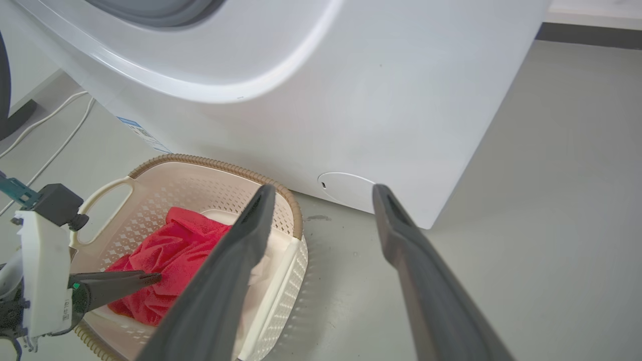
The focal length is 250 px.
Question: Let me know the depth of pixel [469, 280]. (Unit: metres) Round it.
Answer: 0.35m, roughly.

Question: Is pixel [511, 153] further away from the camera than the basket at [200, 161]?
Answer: yes

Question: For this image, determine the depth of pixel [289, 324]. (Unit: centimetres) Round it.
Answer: Approximately 36cm.

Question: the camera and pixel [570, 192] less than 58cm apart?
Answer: yes

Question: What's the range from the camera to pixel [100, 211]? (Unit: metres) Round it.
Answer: Roughly 0.55m from the viewpoint.

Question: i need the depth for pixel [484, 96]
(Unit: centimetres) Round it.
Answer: Depth: 16cm.

